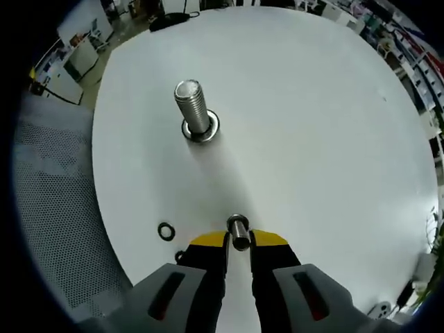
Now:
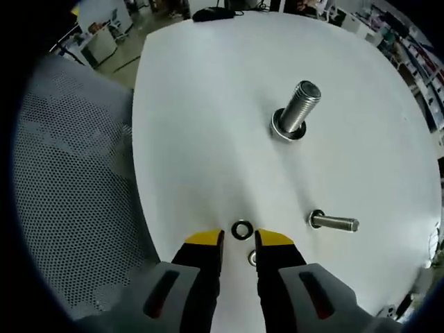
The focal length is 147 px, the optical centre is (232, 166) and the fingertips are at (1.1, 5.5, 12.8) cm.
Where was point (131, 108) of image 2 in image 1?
[91, 128]
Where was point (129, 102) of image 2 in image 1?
[90, 122]
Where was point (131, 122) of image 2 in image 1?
[91, 141]
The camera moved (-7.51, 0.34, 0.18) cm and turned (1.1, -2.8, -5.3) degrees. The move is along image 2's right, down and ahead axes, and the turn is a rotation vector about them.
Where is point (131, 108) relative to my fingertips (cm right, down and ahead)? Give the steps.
Match in image 1: (91, 128)
Lens distortion: too large to triangulate
Depth ≈ 16.8 cm
Right of the camera ≈ -15.1 cm
Down from the camera ≈ -8.6 cm
Offset = (right, down, depth) - fingertips = (-15.1, -8.6, 16.8) - (1.1, 5.5, 12.8) = (-16.2, -14.1, 4.0) cm
Would closing now pinch that exact spot? no
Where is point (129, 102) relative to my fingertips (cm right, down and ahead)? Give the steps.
Match in image 1: (90, 122)
Lens distortion: too large to triangulate
Depth ≈ 16.8 cm
Right of the camera ≈ -15.9 cm
Down from the camera ≈ -9.8 cm
Offset = (right, down, depth) - fingertips = (-15.9, -9.8, 16.8) - (1.1, 5.5, 12.8) = (-17.0, -15.3, 4.0) cm
Would closing now pinch that exact spot? no
